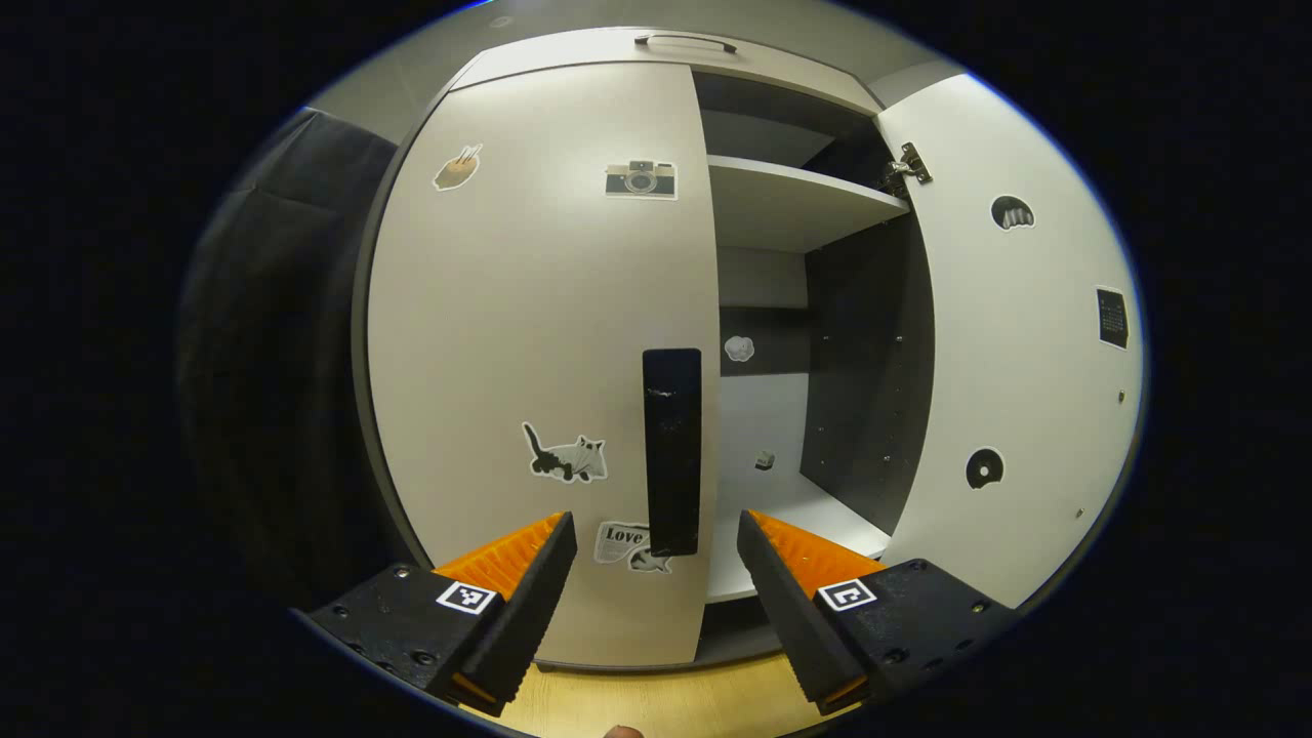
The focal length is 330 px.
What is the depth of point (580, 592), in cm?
20.5
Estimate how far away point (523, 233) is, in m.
0.177
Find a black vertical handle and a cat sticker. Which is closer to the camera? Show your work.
Black vertical handle: pixel (671, 365), depth ≈ 15.8 cm
Cat sticker: pixel (567, 462), depth ≈ 19.4 cm
Comparison: 15.8 < 19.4
Closer: black vertical handle
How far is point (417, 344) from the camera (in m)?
0.173
